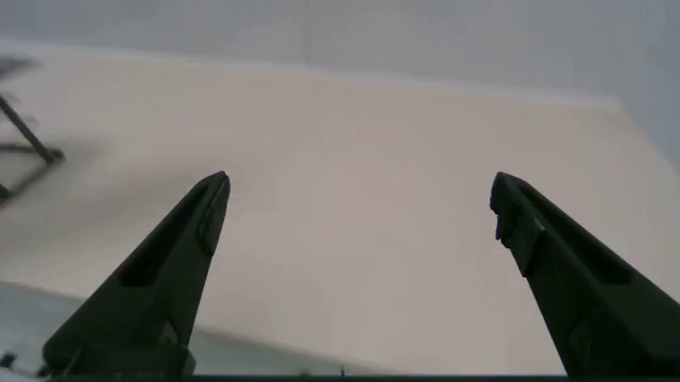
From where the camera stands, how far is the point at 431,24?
2.175 ft

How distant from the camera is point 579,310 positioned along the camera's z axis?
0.076m

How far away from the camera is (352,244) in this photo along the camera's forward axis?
1.175 feet

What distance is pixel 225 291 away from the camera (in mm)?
326

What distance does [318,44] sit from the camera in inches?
28.71

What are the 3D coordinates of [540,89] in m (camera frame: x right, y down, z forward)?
(0.332, -0.167, 0.561)

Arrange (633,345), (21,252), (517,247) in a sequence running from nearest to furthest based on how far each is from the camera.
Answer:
(633,345), (517,247), (21,252)

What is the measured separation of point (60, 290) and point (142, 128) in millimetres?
264

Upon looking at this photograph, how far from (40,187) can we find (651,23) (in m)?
0.982

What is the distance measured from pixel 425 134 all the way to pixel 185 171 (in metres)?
0.326

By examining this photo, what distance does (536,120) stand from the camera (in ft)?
1.644

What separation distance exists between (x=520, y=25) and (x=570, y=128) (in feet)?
0.871

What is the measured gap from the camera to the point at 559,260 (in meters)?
0.084

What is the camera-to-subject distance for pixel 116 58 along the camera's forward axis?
2.313 feet

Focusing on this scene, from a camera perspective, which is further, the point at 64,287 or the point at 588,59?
the point at 588,59

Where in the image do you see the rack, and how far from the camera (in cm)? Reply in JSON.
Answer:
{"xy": [21, 138], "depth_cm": 51.0}

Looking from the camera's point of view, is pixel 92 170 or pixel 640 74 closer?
pixel 92 170

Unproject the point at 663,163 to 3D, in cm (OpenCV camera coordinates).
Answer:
(41.4, -3.5, 43.4)
